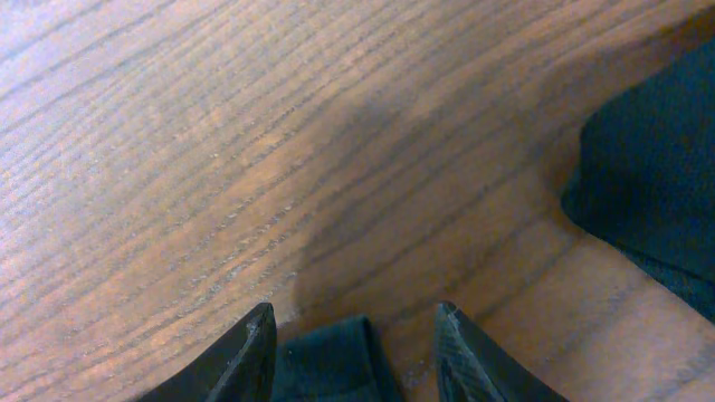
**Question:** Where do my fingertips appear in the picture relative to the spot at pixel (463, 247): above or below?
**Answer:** below

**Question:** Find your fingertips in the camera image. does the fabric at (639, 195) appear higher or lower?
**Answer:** higher

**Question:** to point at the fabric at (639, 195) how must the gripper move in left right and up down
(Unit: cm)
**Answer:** right by 6.5cm / up by 3.8cm

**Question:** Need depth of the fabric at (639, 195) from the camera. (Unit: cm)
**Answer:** 8.2cm

